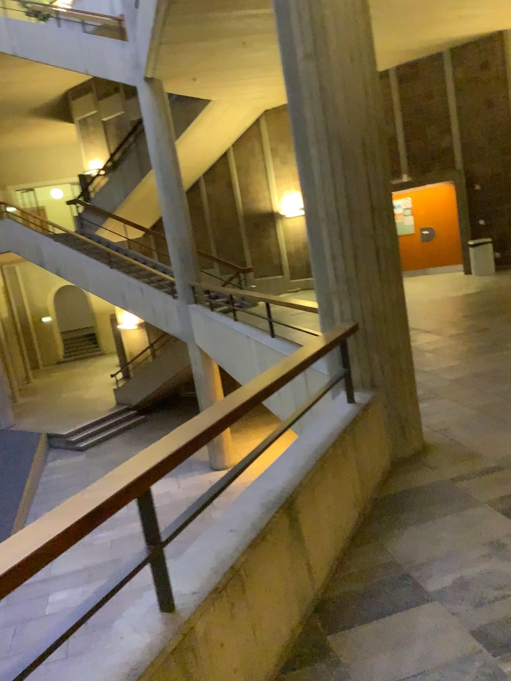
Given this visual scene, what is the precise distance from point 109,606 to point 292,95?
106 inches

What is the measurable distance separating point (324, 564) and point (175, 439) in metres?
1.15

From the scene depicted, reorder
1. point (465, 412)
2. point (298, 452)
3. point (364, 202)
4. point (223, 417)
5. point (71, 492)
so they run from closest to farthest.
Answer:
point (223, 417), point (71, 492), point (298, 452), point (364, 202), point (465, 412)

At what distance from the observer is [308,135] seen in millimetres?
3189

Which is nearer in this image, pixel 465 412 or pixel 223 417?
pixel 223 417

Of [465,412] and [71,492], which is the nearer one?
[71,492]

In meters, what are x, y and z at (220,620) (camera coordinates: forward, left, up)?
(1.71, 0.10, -0.87)

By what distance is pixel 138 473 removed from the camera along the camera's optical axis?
150 centimetres

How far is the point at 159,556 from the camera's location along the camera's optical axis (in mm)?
1592

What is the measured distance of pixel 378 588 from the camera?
2.30m

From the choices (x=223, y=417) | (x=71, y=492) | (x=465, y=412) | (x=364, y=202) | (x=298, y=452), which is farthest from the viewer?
(x=465, y=412)

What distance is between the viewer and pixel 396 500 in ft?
9.76

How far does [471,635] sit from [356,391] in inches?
60.8

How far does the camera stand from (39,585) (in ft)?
4.15

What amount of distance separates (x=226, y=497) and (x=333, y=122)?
82.4 inches

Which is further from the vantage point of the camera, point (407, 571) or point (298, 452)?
point (298, 452)

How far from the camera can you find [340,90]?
3082mm

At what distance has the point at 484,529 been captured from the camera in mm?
2594

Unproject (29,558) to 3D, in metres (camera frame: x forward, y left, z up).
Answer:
(1.16, 0.46, -0.46)

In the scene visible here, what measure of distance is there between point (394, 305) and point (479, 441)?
1055mm

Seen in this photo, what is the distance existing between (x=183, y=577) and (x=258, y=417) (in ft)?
2.46

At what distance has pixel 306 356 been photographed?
255cm

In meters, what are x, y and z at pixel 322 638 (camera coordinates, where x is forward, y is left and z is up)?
(2.08, -0.25, -1.12)
